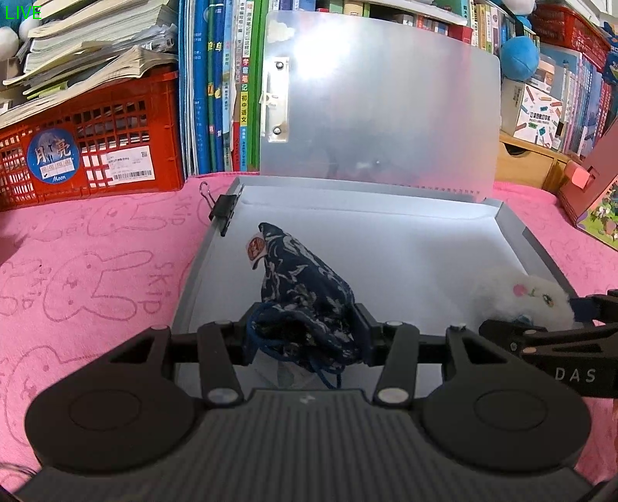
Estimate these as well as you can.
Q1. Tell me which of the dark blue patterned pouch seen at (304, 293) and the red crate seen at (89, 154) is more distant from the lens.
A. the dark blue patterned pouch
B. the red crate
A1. B.

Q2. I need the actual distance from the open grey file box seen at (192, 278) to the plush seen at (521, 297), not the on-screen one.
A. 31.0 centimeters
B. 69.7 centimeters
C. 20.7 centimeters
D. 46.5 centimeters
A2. C.

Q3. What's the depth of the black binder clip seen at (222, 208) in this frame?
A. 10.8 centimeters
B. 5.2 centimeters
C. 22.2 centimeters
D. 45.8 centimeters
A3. C.

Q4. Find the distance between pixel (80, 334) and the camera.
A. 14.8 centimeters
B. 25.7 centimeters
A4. A.

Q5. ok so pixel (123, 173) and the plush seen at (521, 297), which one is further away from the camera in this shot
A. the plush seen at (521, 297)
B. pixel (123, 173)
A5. B.

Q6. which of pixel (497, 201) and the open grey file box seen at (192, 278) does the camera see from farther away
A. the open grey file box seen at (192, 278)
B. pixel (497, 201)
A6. B.

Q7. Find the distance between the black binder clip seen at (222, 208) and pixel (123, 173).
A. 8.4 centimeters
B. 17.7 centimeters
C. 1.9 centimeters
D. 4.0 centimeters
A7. B.

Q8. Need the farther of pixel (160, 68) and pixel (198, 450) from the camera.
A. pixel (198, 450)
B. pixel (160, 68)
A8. B.

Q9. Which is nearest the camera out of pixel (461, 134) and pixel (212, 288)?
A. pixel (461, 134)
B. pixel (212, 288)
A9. B.

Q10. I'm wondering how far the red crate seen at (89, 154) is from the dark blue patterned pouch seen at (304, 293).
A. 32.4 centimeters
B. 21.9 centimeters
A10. A.

